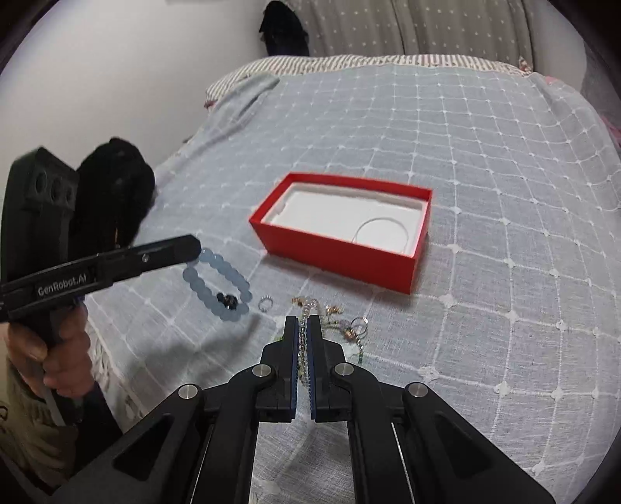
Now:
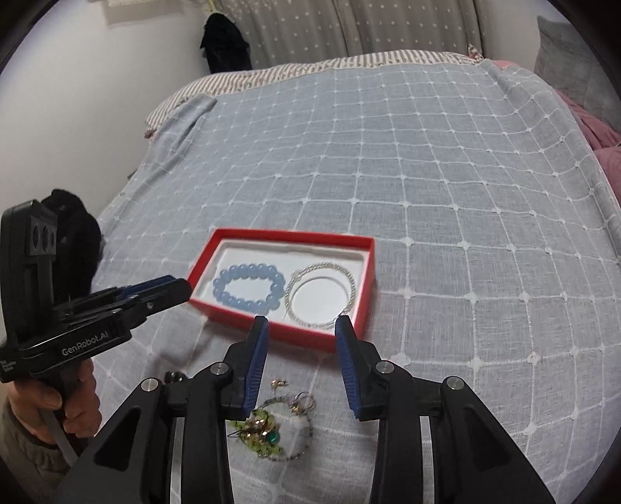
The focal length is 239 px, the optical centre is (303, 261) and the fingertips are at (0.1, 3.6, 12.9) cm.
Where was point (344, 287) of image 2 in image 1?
[405, 228]
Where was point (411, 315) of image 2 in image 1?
[458, 265]
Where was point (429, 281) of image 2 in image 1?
[473, 243]
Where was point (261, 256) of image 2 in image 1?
[330, 199]
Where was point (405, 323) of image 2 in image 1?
[452, 271]
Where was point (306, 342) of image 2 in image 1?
[363, 276]
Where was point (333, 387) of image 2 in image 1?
[385, 317]
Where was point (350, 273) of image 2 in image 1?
[410, 218]
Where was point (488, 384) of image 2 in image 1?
[522, 338]
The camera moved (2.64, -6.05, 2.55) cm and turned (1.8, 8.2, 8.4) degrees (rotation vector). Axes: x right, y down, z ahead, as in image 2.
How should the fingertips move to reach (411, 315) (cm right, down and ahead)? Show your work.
Same point in image 1: (458, 265)
Lens distortion: too large to triangulate
Estimated depth ≈ 20.6 cm
Right of the camera ≈ 10.3 cm
Down from the camera ≈ 5.1 cm
Offset = (right, down, depth) - fingertips = (10.3, 5.1, 20.6) - (0.1, 3.6, 12.9) = (10.2, 1.5, 7.7) cm
Between the fingers? no
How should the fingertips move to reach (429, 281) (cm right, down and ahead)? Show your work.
Same point in image 1: (473, 243)
Lens distortion: too large to triangulate
Estimated depth ≈ 22.3 cm
Right of the camera ≈ 13.1 cm
Down from the camera ≈ 2.1 cm
Offset = (right, down, depth) - fingertips = (13.1, 2.1, 22.3) - (0.1, 3.6, 12.9) = (13.0, -1.5, 9.4) cm
Between the fingers? no
